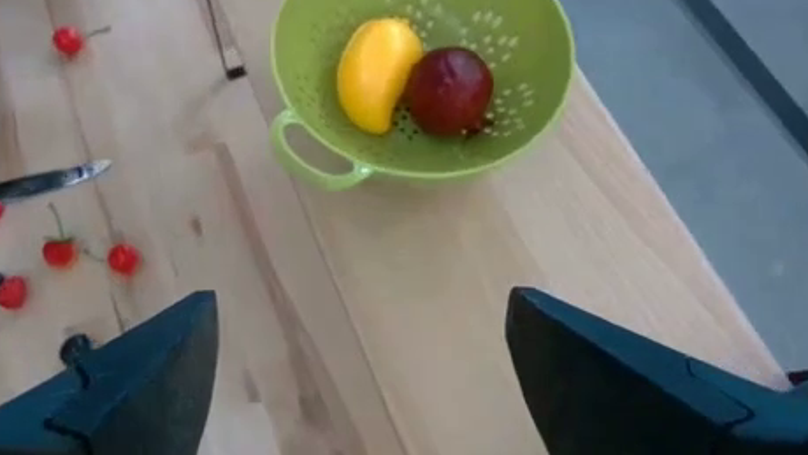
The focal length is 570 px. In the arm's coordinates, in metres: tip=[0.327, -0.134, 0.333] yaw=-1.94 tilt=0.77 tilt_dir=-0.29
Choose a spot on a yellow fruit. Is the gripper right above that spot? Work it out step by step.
Yellow fruit: pixel (382, 53)
Spot straight below the gripper: (368, 434)
Error right in the picture ≈ 0.012 m
Error up in the picture ≈ 0.186 m
Picture right, in the arm's axes = (cos(yaw), sin(yaw)) = (cos(-1.94), sin(-1.94)) = (-0.361, -0.933)
Picture up, in the arm's axes = (-sin(yaw), cos(yaw)) = (0.933, -0.361)
Move = error right * picture right + error up * picture up = 0.012 * (-0.361, -0.933) + 0.186 * (0.933, -0.361) = (0.169, -0.078) m
New position = tip + move = (0.327, -0.134) + (0.169, -0.078) = (0.496, -0.212) m
Length of the move = sqrt(0.169^2 + (-0.078)^2) = 0.186 m
Lined up (within 0.02 m)? 0.186 >= 0.02, so no
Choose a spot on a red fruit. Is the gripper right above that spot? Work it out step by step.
Red fruit: pixel (448, 93)
Spot straight below the gripper: (368, 434)
Error right in the picture ≈ 0.046 m
Error up in the picture ≈ 0.156 m
Picture right, in the arm's axes = (cos(yaw), sin(yaw)) = (cos(-1.94), sin(-1.94)) = (-0.361, -0.933)
Picture up, in the arm's axes = (-sin(yaw), cos(yaw)) = (0.933, -0.361)
Move = error right * picture right + error up * picture up = 0.046 * (-0.361, -0.933) + 0.156 * (0.933, -0.361) = (0.129, -0.099) m
New position = tip + move = (0.327, -0.134) + (0.129, -0.099) = (0.456, -0.233) m
Length of the move = sqrt(0.129^2 + (-0.099)^2) = 0.163 m
Lined up (within 0.02 m)? 0.163 >= 0.02, so no
